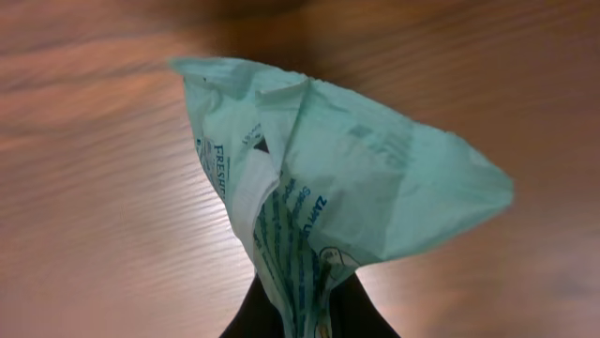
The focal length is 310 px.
- Say whether the spot at pixel 396,271 sits closer to the lens than the spot at pixel 510,138 does. Yes or no?
- no
- Give the depth of the spot at pixel 22,311 relative to the camera. Tell me briefly.
- Around 17.6 cm.
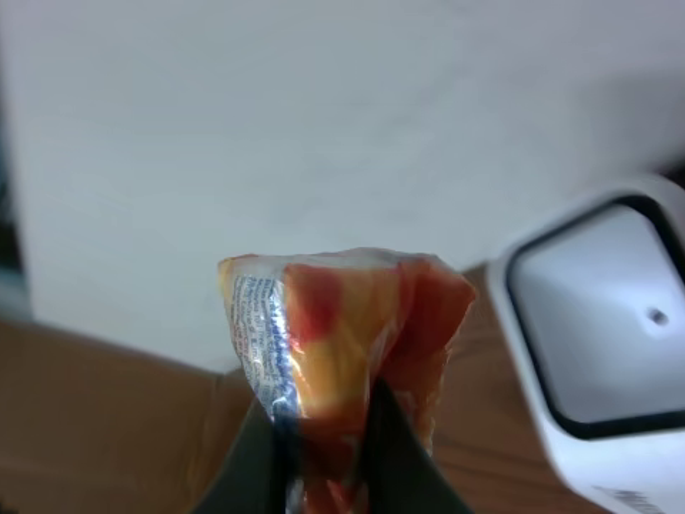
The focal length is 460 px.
- Say whether the spot at pixel 187,350 sits closer to the lens than the spot at pixel 457,43 does. Yes or no?
- no
- Give the depth of the spot at pixel 354,441 relative to the camera. Tell me briefly.
- Around 7.4 cm.
